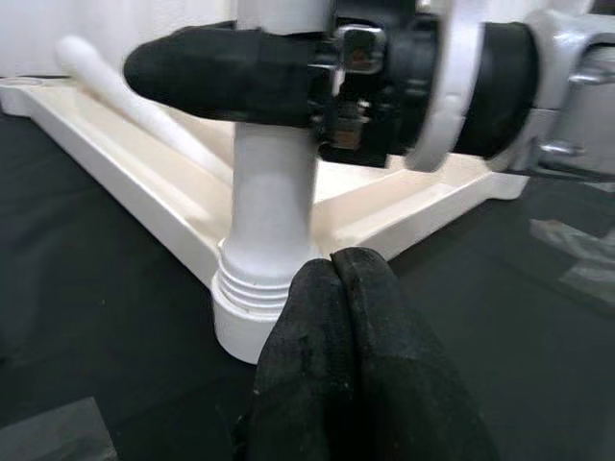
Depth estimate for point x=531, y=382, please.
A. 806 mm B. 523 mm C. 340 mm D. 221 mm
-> D
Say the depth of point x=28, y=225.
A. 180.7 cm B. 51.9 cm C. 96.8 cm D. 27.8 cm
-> D
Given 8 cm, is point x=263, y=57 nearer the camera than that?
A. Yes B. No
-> B
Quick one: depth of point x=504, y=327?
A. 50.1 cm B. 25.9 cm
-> B
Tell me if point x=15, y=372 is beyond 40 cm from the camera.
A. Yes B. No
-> B
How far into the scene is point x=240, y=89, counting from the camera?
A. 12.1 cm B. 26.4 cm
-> A
